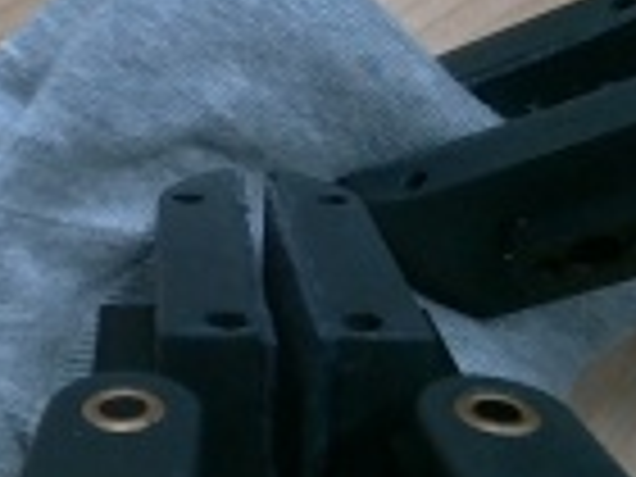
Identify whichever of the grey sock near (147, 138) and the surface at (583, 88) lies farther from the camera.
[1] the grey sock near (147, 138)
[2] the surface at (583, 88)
[2]

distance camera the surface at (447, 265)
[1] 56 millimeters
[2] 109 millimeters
[2]

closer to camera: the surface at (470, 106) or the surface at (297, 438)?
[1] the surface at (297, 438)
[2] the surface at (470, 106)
[1]

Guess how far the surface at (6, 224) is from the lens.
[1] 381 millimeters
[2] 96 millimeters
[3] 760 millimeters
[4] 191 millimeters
[2]

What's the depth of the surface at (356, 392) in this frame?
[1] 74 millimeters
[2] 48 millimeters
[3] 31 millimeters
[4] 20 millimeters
[1]

